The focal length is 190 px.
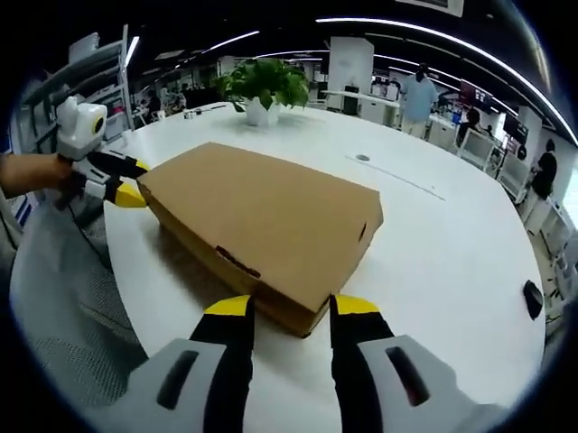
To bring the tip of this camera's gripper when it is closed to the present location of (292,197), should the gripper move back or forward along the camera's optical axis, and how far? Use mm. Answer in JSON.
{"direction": "forward", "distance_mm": 43}

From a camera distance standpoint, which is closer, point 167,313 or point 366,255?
point 167,313

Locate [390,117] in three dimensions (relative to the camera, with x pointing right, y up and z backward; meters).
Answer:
(1.722, 1.637, -2.638)

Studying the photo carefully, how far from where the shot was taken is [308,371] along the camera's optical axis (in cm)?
13.3

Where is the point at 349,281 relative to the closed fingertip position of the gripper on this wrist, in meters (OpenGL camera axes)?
(0.061, -0.028, -0.083)

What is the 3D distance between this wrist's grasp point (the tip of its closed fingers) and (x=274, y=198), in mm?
83

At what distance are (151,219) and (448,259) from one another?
0.523 m

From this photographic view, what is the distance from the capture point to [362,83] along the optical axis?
4.216 meters

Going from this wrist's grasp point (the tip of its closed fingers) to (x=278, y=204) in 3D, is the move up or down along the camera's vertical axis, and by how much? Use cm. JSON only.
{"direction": "up", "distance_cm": 6.3}

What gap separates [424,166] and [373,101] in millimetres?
2701

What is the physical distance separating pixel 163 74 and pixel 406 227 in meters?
7.432

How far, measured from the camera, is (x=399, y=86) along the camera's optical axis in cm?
375.4

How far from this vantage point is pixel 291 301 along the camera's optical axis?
0.100 meters

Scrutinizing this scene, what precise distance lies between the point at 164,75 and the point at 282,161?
7.269m

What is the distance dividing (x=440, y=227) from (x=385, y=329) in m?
0.326

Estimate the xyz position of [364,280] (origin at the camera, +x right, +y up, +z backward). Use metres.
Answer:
(0.091, -0.083, -0.210)

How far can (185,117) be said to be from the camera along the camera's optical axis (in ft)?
3.331

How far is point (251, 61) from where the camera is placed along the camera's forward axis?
52.6 centimetres

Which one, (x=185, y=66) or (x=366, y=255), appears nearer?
(x=366, y=255)

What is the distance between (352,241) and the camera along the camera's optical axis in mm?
132

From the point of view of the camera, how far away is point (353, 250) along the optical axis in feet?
0.415

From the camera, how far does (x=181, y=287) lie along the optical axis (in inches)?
7.68

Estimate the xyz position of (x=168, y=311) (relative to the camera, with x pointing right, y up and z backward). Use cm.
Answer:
(-14.3, -11.6, -16.8)

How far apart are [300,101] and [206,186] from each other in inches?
24.86

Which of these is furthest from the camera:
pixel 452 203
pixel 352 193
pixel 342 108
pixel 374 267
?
pixel 342 108

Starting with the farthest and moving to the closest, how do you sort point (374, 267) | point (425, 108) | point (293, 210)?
1. point (425, 108)
2. point (374, 267)
3. point (293, 210)

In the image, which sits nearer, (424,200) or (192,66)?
(424,200)
